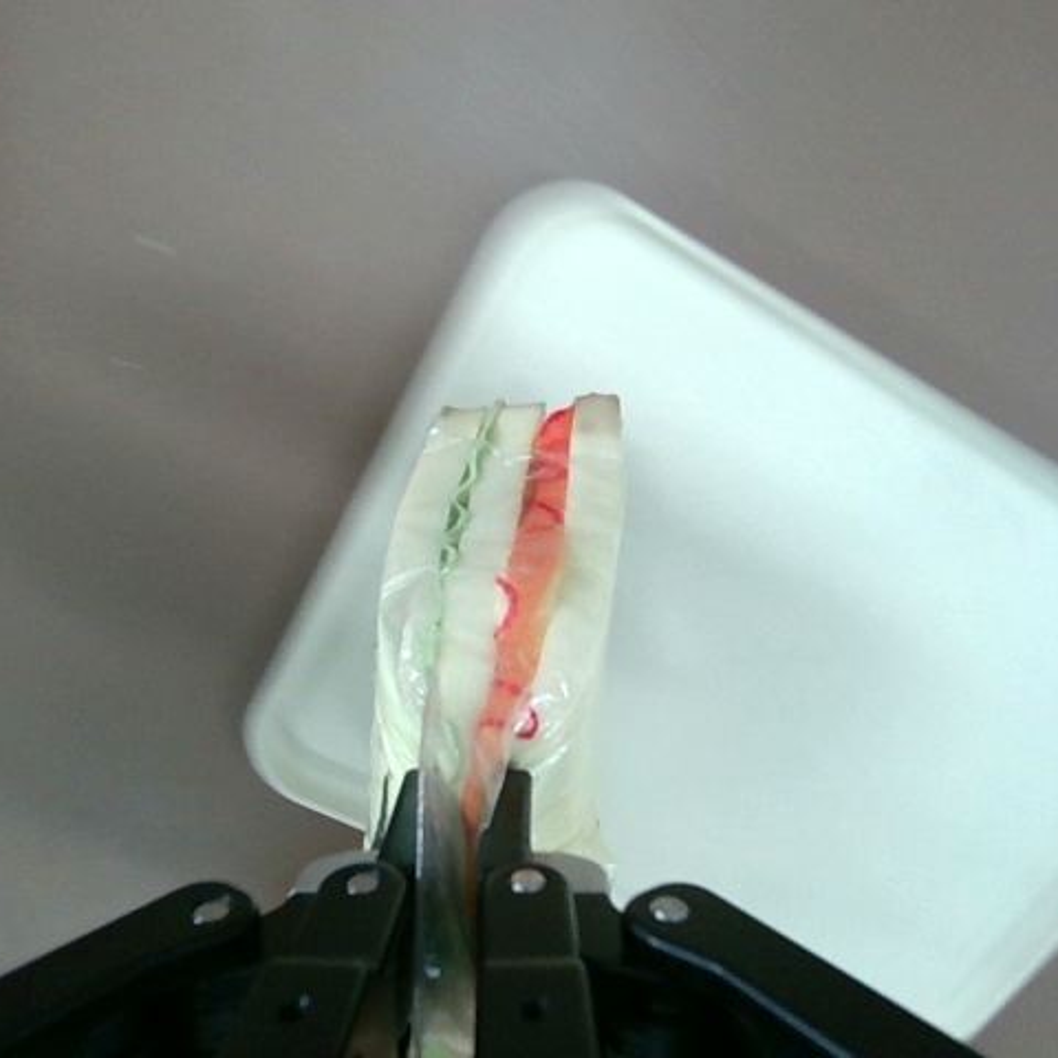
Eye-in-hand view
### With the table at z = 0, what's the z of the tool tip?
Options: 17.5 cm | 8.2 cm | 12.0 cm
17.5 cm

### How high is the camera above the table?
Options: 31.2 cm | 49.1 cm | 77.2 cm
31.2 cm

